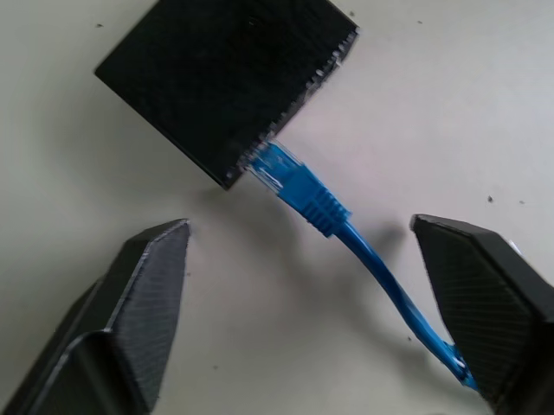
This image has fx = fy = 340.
Query: What's the depth of point (455, 325) in this frame, in mm? Number only.
Result: 81
Query: the depth at point (245, 205), in mm? Number only.
Result: 105
Query: Along the viewing direction, how far away is point (157, 242), in mm? Number only.
Result: 78
Query: is point (132, 386) more distant from the lens than point (376, 276)
Write 1 for yes and 0 for no.
Result: 0
Query: Which one is more in the foreground, point (99, 286) or point (391, 255)?
Result: point (99, 286)
